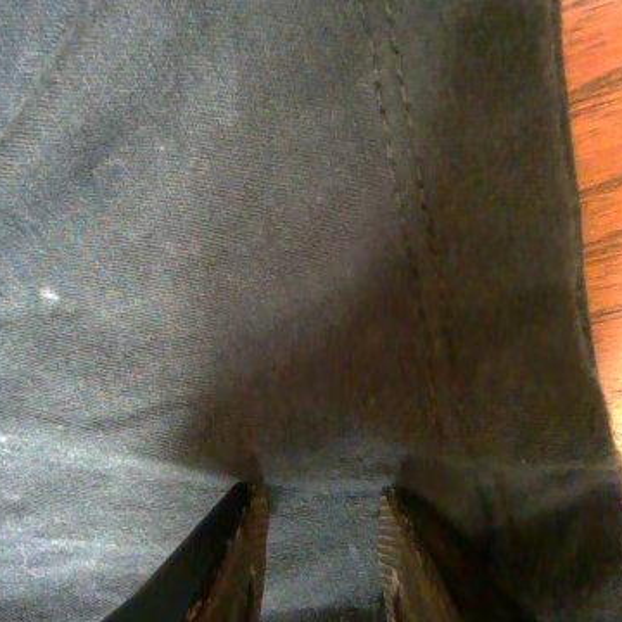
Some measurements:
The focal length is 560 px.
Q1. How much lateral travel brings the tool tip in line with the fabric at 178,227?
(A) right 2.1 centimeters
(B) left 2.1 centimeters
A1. (B) left 2.1 centimeters

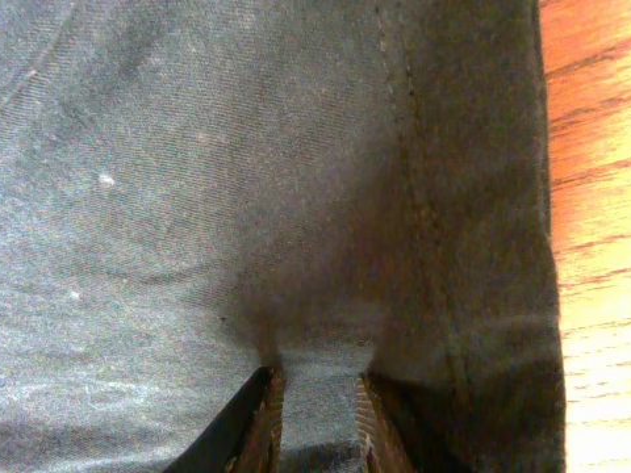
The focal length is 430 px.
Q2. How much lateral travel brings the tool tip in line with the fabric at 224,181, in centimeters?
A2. left 1.8 centimeters

